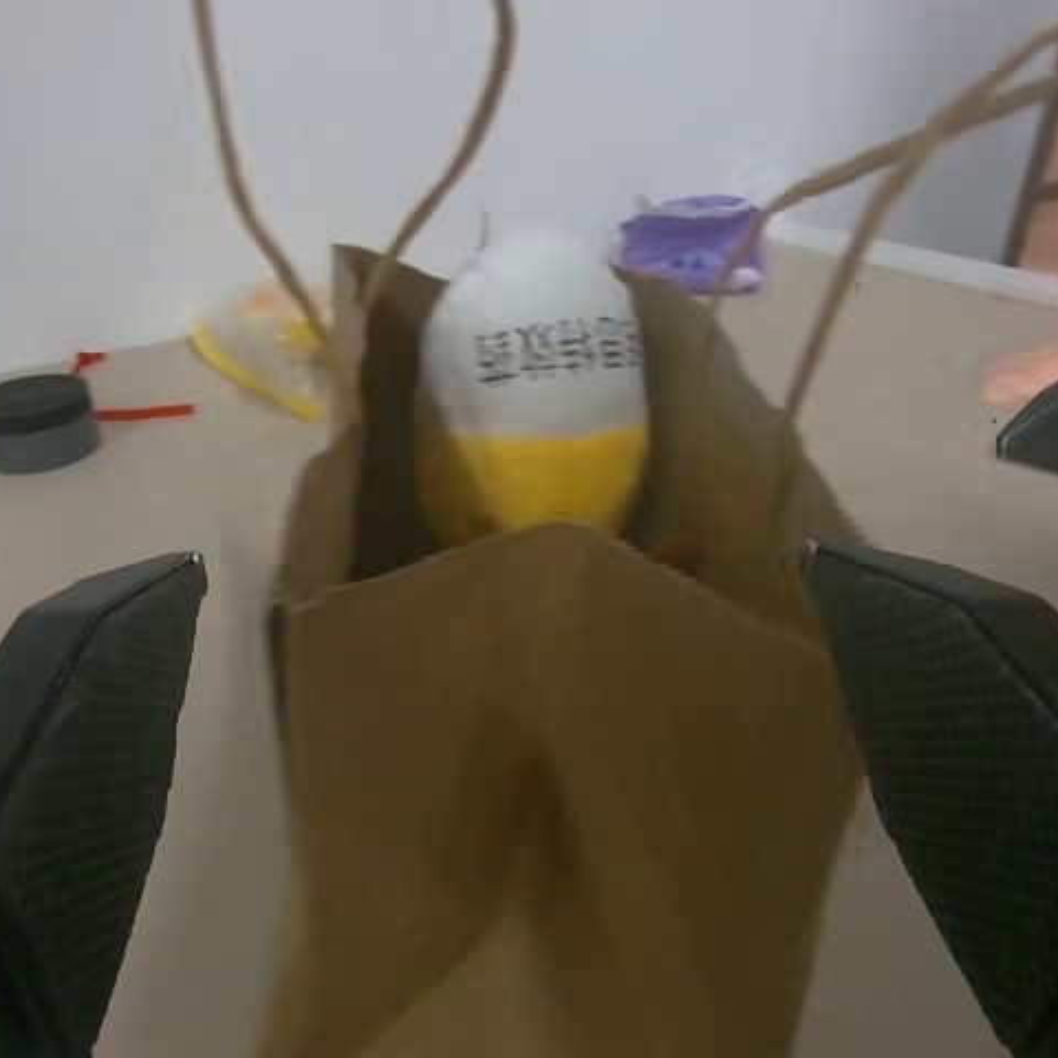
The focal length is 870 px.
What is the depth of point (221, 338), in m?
0.594
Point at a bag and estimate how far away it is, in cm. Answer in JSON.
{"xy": [488, 876], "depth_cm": 18.0}
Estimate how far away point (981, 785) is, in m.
0.071
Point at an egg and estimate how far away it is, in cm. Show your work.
Location: (532, 402)
Edge pixels: (419, 386), (642, 386)
Size in pixels = 642 - 419 = 223 px
Physical size ≈ 5.8 cm
Distance from the camera = focal length · physical size / size in pixels = 870 · 5.8 / 223 = 22.6 cm
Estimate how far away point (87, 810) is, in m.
0.068
